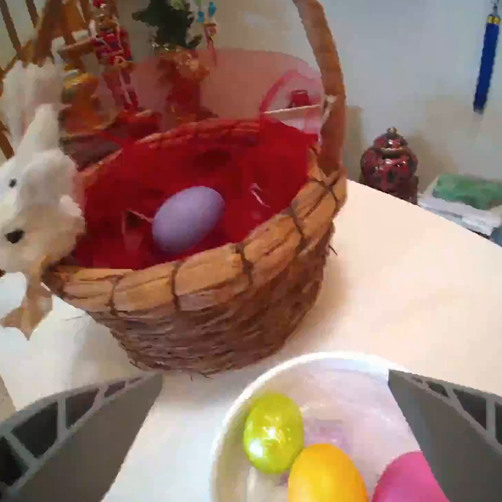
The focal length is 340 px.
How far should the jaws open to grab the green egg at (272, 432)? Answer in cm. 3.4 centimeters
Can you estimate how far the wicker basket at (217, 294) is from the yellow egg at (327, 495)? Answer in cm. 11.4 centimeters
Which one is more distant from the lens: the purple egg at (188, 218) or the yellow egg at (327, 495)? the purple egg
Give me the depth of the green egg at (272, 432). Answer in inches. 7.0 inches
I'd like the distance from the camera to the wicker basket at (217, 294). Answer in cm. 18.1 centimeters
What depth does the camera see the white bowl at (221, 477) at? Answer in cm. 17.0 centimeters
